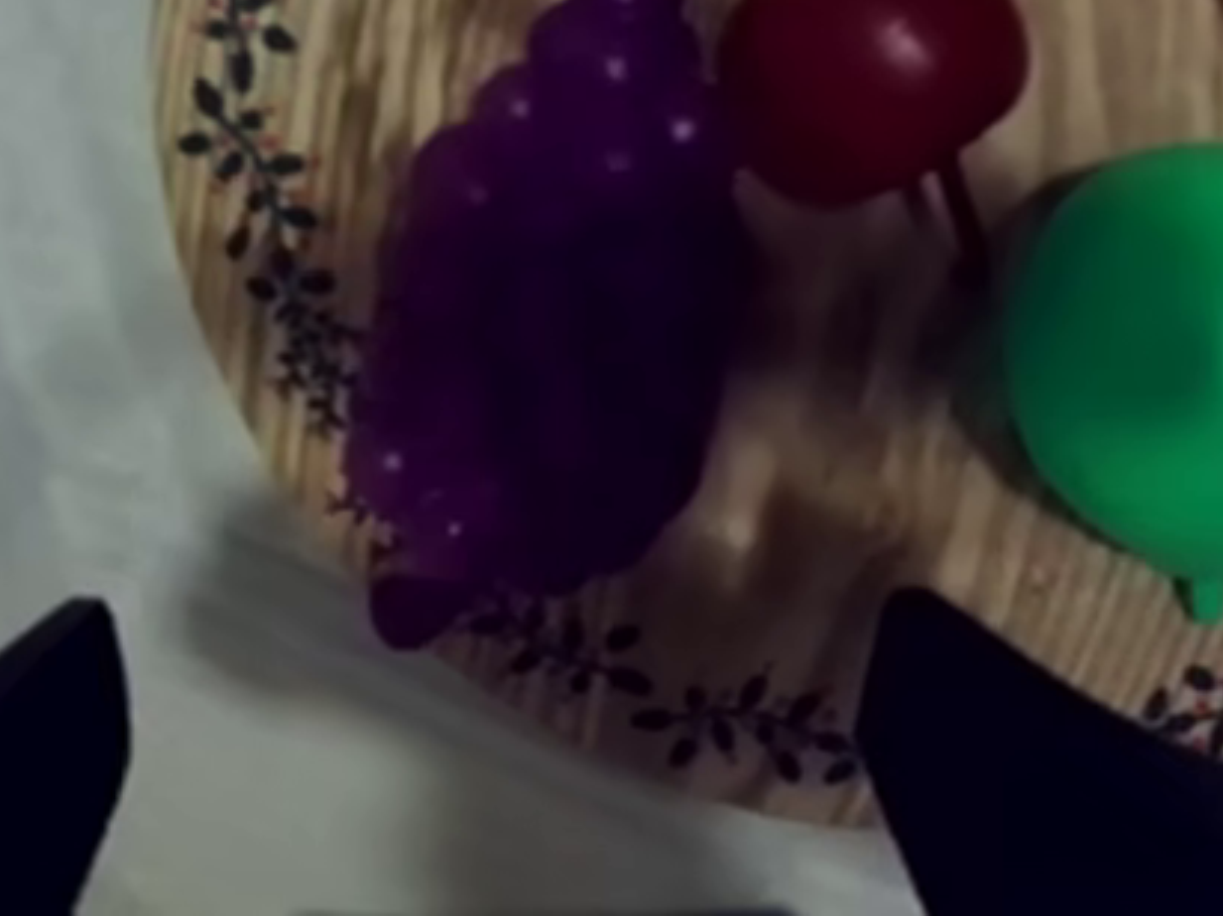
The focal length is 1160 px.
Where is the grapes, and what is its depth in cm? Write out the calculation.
Location: (549, 304)
Edges: (382, 263), (735, 332)
Size in the image = sqrt((735 - 382)^2 + (332 - 263)^2) = 360 px
Actual size: about 6.7 cm
Depth = focal length * actual size / size in the image = 1160 * 6.7 / 360 = 21.6 cm
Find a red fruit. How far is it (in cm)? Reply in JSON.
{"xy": [873, 49], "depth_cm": 16.9}
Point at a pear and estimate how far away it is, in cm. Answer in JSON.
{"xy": [1185, 349], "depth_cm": 15.3}
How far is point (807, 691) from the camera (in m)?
0.24
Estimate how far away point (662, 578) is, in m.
0.24
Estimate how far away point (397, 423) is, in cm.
21.5
